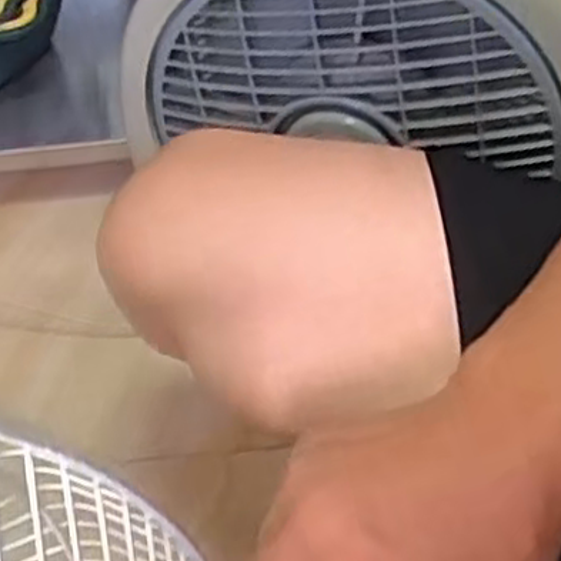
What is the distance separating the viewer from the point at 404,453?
33.7 centimetres

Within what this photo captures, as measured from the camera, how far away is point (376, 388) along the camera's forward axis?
434 mm

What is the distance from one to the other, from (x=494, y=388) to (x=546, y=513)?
4.1 centimetres

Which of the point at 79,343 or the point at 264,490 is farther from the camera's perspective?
the point at 79,343

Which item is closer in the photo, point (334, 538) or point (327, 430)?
point (334, 538)

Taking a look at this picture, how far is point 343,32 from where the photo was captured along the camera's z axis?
2.018 ft

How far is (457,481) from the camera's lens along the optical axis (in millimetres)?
329

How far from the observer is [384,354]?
0.435 meters

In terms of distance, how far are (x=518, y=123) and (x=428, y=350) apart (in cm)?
24.9

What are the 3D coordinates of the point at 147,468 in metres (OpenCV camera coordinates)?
(-0.099, 0.139, 0.740)

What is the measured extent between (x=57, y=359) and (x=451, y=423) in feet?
1.756

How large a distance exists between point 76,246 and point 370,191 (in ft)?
1.617

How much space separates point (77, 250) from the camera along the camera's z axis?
894 millimetres

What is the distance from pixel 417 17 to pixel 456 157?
3.83 inches

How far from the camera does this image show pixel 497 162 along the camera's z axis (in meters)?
0.646

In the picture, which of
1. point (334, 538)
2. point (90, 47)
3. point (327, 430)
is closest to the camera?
point (334, 538)

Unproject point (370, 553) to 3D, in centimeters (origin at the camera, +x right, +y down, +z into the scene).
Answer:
(2.7, 8.4, 31.9)

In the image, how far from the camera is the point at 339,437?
351 millimetres

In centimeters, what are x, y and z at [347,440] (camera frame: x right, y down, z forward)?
(2.2, 5.4, 34.9)

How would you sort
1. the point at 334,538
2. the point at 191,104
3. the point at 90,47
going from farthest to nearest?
the point at 90,47, the point at 191,104, the point at 334,538

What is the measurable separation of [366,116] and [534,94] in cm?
10.3

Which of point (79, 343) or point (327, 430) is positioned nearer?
point (327, 430)

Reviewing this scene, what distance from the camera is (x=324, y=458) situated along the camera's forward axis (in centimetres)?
34.2
